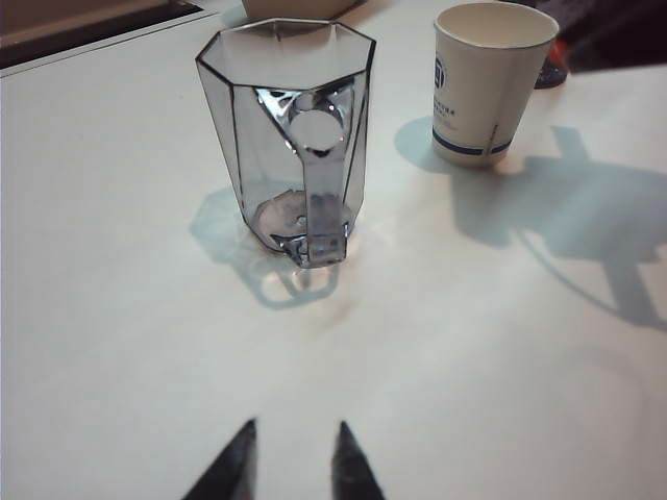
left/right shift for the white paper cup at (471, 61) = Right: 7.9cm
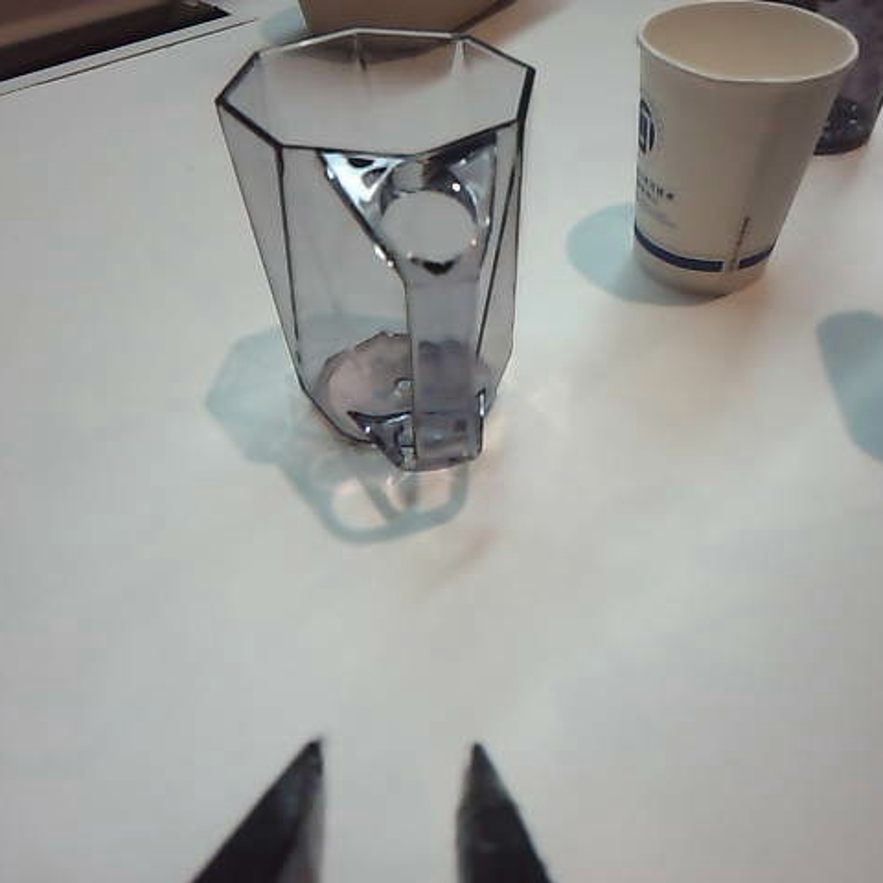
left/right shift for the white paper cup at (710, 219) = Right: 9.0cm
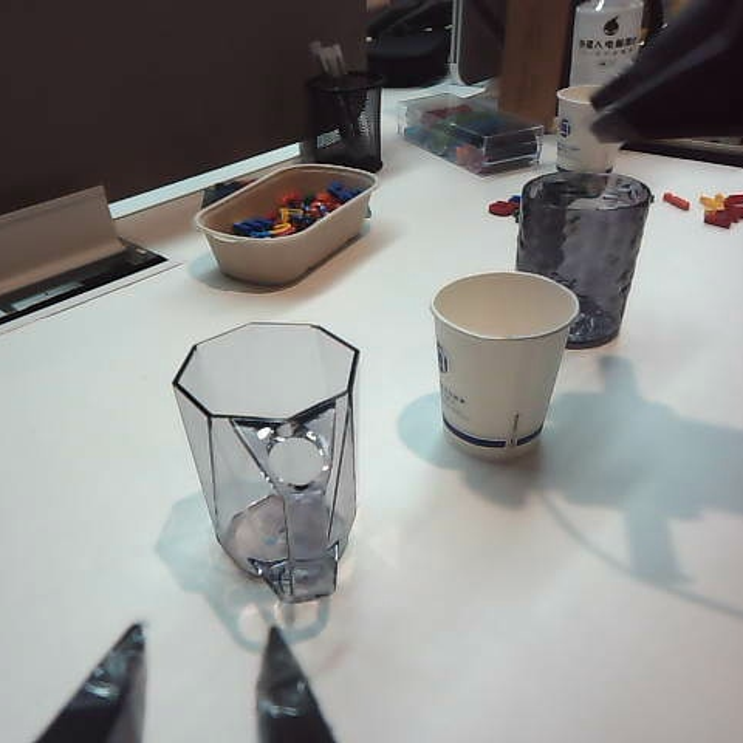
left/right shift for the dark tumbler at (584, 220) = Right: 19.4cm
